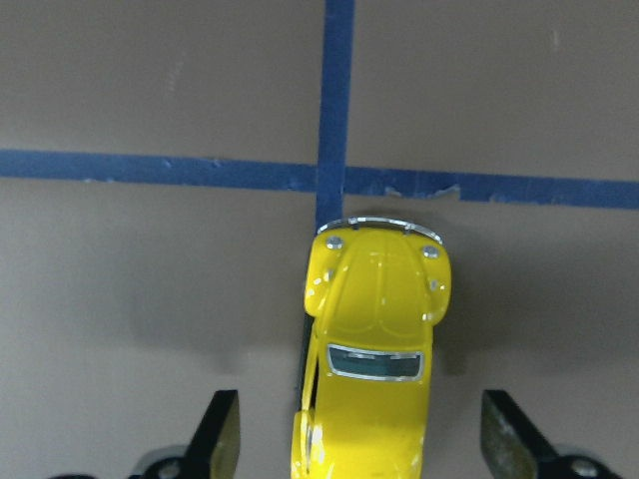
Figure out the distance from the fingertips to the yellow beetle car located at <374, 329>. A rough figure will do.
About 0.04 meters.
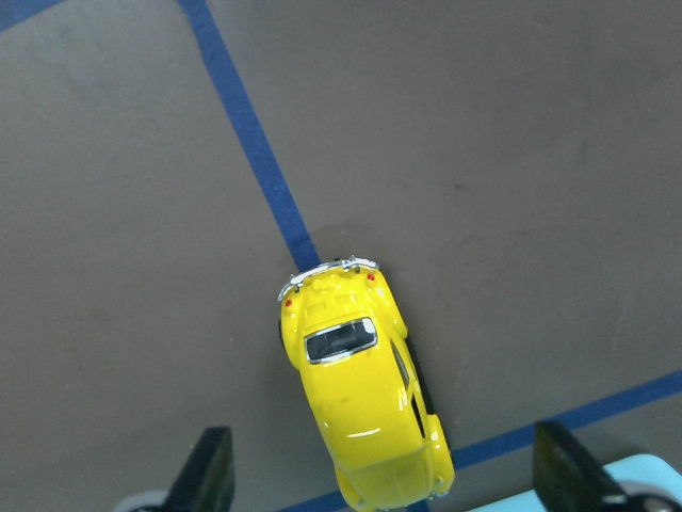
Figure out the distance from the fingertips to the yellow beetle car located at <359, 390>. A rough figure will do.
About 0.02 meters.
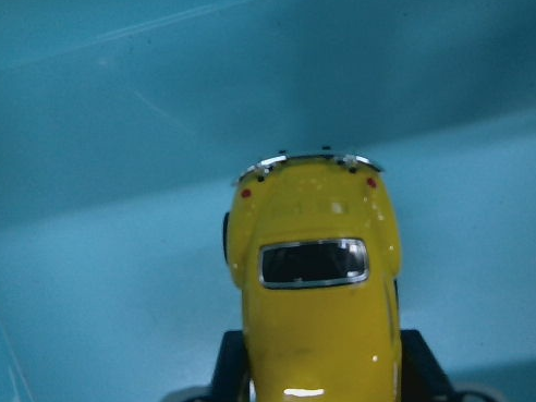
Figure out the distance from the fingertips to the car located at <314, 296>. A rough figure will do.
About 0.05 meters.
